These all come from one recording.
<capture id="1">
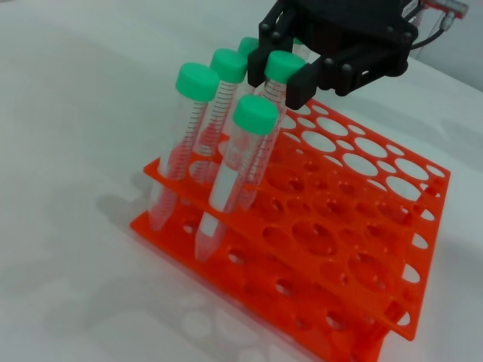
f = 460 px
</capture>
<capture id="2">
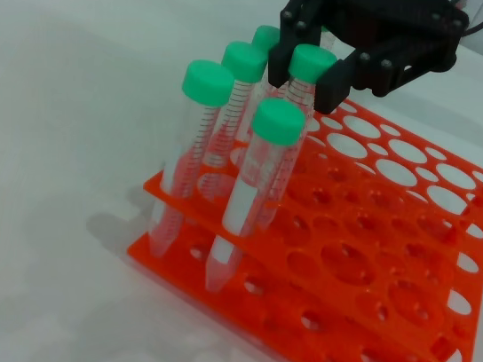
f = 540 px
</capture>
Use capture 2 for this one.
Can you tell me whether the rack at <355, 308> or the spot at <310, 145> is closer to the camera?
Between the rack at <355, 308> and the spot at <310, 145>, the lens is nearest to the rack at <355, 308>.

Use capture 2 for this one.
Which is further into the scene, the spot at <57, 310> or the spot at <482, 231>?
Between the spot at <57, 310> and the spot at <482, 231>, the one lying at greater depth is the spot at <482, 231>.

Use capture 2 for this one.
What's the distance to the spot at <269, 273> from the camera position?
The camera sees the spot at <269, 273> at a depth of 11.7 inches.

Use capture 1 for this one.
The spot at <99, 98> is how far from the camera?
The range from the camera to the spot at <99, 98> is 15.5 inches.

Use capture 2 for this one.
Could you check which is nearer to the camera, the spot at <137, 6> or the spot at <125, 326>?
Comparing the spot at <137, 6> and the spot at <125, 326>, the smaller distance from the camera belongs to the spot at <125, 326>.

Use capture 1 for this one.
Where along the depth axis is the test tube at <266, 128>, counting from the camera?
Measured from the camera, the test tube at <266, 128> is 8.5 inches away.

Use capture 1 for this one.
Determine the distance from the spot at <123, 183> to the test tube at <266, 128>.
The distance from the spot at <123, 183> to the test tube at <266, 128> is 5.6 inches.

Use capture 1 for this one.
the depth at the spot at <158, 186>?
In camera coordinates, the spot at <158, 186> has a depth of 10.4 inches.

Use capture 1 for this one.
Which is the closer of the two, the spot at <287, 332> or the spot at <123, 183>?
Measured from the camera, the closer of the spot at <287, 332> and the spot at <123, 183> is the spot at <287, 332>.

